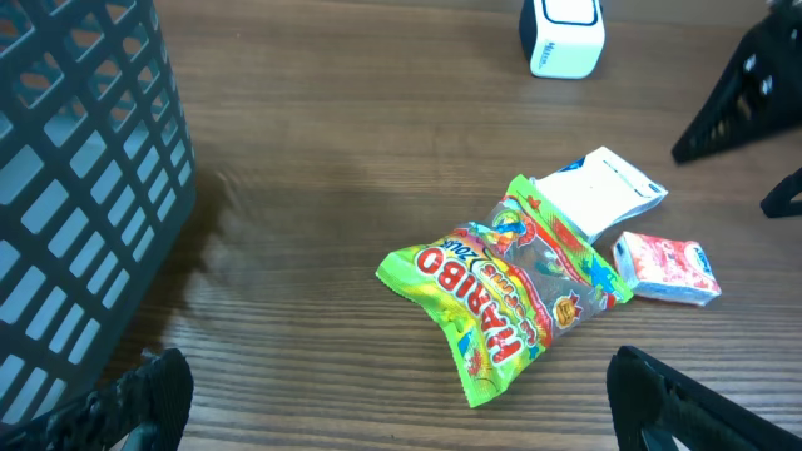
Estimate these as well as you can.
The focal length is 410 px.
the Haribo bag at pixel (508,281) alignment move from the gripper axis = Right by 3.0 inches, down by 3.7 inches
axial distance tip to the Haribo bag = 7.0 inches
